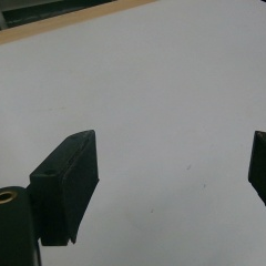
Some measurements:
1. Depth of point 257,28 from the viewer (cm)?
The camera is 38.9cm from point 257,28.
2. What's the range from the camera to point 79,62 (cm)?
It's about 33.3cm away.
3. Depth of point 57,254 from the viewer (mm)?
Around 176mm.
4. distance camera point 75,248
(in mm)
Looks like 178mm.
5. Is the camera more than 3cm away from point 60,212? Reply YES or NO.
YES
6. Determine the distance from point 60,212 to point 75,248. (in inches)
They're about 4.9in apart.
